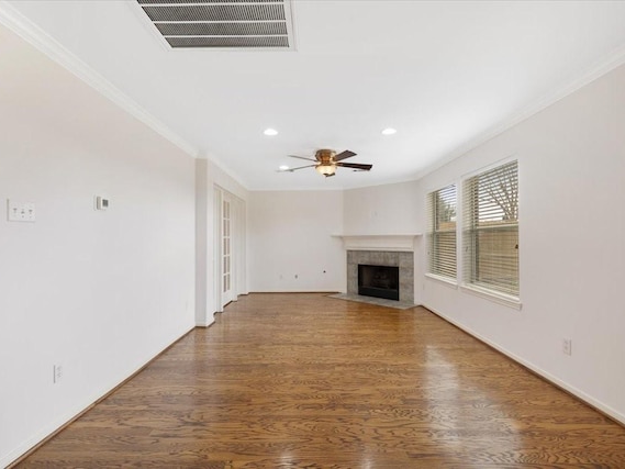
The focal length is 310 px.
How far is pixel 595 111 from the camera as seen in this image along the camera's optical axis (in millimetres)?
2312

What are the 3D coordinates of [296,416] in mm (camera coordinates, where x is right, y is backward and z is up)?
(-122, -2168, -1291)

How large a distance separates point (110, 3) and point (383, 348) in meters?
3.70

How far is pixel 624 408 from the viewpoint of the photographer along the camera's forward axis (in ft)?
6.98

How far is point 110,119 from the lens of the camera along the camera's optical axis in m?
2.45

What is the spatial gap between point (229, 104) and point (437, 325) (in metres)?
4.00

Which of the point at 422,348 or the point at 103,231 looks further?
the point at 422,348

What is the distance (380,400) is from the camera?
94.7 inches

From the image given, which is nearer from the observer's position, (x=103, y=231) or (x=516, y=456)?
(x=516, y=456)

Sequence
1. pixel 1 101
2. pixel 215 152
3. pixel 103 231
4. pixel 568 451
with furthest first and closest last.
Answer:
pixel 215 152
pixel 103 231
pixel 568 451
pixel 1 101

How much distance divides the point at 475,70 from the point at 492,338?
2828mm

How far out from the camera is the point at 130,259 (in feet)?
8.95

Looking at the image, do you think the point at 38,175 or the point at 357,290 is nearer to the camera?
the point at 38,175

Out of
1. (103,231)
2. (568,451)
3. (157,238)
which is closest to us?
(568,451)

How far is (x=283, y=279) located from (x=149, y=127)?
15.4 feet

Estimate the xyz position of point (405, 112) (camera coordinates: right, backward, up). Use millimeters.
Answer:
(888, -2987, 1169)

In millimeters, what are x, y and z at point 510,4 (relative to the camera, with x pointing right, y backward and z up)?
(1036, -1662, 1208)

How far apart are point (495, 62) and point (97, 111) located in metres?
2.94

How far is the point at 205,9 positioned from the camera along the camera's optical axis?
1.62 meters

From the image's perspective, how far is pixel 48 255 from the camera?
1.87m

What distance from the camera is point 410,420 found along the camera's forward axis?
7.08ft

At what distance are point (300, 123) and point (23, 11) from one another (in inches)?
83.8

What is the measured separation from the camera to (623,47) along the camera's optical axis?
6.76 feet
